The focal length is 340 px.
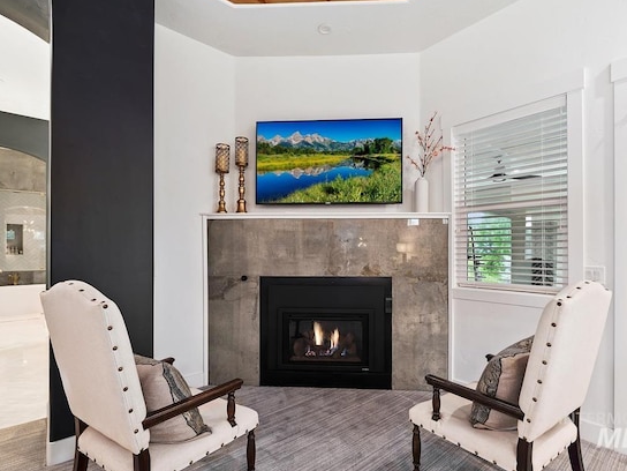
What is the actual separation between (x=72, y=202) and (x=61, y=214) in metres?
0.09

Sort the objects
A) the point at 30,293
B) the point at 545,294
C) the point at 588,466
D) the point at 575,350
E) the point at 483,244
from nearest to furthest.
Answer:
the point at 575,350 → the point at 588,466 → the point at 545,294 → the point at 483,244 → the point at 30,293

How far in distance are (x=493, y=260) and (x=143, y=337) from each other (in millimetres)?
2750

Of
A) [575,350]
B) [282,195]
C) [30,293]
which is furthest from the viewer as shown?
[30,293]

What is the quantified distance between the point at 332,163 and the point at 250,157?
86 centimetres

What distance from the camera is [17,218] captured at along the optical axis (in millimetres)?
5182

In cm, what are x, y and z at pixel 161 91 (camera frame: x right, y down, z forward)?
(-133, -127, 312)

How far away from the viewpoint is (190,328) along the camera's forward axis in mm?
3264

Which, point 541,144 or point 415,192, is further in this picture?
point 415,192

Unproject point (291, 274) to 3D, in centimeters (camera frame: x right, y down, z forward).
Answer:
(-20, 36, 322)

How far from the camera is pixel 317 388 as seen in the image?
3150 millimetres

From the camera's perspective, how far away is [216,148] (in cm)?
341

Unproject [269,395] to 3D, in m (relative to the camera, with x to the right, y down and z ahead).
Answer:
(-0.38, 1.39, 3.02)

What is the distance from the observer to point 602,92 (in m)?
2.15

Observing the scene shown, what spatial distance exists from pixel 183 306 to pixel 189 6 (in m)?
2.53

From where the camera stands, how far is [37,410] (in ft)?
9.28

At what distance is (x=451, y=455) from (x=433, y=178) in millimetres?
2258

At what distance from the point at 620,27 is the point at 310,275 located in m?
2.82

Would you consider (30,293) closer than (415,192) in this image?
No

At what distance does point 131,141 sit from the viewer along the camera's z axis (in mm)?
2373

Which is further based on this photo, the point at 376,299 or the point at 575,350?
the point at 376,299

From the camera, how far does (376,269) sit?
3.12 meters

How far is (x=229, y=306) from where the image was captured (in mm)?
3288
